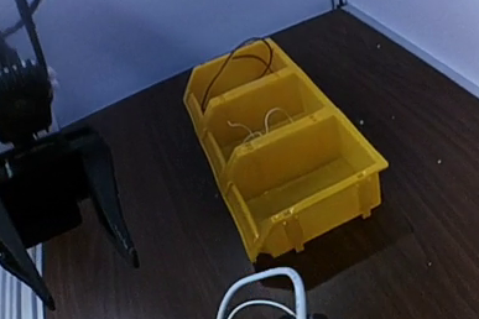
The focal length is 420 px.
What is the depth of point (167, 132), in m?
0.696
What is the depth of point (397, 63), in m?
0.725
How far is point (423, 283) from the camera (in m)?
0.407
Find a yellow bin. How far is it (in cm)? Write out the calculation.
Position in the image: (293, 167)
Edge pixels: (214, 173), (345, 117)
Size in pixels = √((345 - 214)² + (173 - 117)²) = 142 px
True size ≈ 18.5 cm
Depth = focal length · true size / size in pixels = 420 · 18.5 / 142 = 54.7 cm
